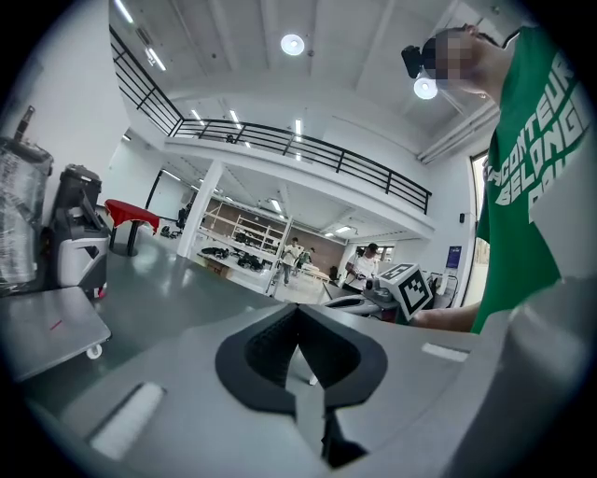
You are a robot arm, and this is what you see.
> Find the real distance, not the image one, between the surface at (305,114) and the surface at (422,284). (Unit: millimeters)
about 6051 mm
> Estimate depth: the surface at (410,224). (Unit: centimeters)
about 275.2 cm
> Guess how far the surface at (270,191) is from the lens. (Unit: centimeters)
about 474.0 cm
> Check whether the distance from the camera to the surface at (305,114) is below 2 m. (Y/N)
N
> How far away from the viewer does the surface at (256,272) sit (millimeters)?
about 2996 mm
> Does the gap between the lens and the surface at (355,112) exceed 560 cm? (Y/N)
N
